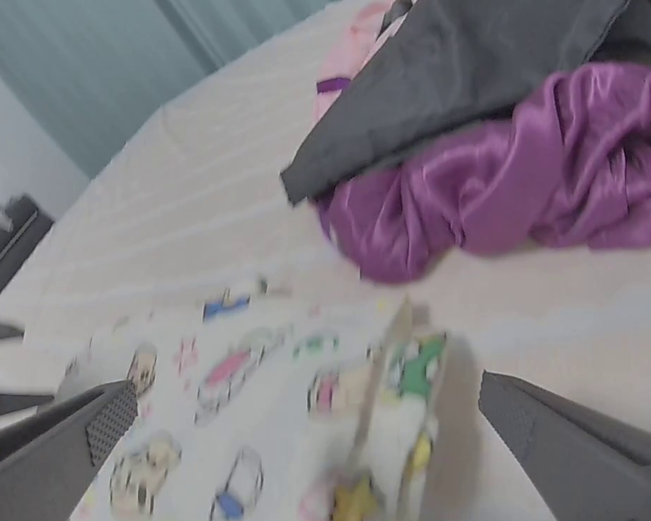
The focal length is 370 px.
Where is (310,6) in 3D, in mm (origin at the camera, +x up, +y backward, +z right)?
(1036, -1290, -47)

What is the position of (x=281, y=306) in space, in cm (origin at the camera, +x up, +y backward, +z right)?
(-2.7, -21.1, -2.5)

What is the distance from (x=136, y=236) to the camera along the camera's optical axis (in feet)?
1.653

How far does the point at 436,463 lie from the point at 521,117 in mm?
156

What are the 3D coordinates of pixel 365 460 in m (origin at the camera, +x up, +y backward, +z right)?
(-0.070, -0.123, 0.014)

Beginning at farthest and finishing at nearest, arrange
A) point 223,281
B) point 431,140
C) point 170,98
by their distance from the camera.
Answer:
point 170,98
point 223,281
point 431,140

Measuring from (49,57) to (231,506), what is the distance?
2.524 meters

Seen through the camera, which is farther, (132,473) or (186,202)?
(186,202)

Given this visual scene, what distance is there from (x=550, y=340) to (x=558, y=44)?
0.531 feet

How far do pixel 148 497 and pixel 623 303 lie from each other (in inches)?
9.26

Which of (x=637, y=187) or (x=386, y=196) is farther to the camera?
(x=386, y=196)

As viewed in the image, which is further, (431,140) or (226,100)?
(226,100)

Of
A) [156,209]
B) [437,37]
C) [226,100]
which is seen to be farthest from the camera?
[226,100]

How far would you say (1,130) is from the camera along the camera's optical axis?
5.959 ft

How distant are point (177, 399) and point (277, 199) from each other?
0.701 feet

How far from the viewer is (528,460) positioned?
7.8 cm

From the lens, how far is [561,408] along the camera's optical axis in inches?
2.84

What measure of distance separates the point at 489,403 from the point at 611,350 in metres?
0.079

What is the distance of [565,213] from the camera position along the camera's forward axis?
0.156 metres

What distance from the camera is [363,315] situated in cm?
17.9

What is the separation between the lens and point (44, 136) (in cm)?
209.3

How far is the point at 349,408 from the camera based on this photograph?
5.51 inches

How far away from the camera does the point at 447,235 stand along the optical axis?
199mm
